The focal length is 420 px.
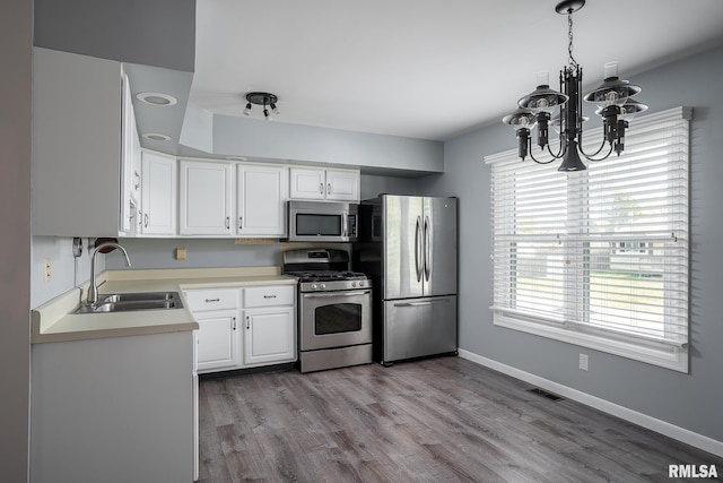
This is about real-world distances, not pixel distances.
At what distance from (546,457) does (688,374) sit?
1055mm

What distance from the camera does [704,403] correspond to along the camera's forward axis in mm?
2527

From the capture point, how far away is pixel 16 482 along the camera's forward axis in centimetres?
161

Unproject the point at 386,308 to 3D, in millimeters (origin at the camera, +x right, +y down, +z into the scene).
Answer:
(259, 679, 4305)

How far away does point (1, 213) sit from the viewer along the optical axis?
162 cm

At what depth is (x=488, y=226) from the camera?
4.23 m

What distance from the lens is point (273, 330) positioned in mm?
4043

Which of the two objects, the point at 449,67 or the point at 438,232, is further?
the point at 438,232

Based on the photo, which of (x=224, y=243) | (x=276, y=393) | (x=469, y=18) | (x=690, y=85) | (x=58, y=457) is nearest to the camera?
(x=58, y=457)

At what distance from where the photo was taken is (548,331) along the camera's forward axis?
354 cm

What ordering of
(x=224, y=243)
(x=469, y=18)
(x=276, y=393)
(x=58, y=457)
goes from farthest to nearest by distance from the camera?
(x=224, y=243) > (x=276, y=393) > (x=469, y=18) > (x=58, y=457)

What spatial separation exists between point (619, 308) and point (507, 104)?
1817 mm

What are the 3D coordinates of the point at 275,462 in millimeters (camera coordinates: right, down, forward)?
(-489, 1246, 2391)

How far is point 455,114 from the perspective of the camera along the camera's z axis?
3852 mm

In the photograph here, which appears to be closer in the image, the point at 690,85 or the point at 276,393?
the point at 690,85

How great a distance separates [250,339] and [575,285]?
2857mm

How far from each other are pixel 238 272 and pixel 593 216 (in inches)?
131

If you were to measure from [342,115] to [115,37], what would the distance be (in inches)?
87.5

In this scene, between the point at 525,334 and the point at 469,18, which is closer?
the point at 469,18

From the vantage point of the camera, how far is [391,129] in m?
4.36

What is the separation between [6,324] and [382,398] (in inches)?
98.6

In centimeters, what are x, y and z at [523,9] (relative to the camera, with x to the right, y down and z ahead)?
(80, -115, 209)

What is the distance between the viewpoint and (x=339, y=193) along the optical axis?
4590mm
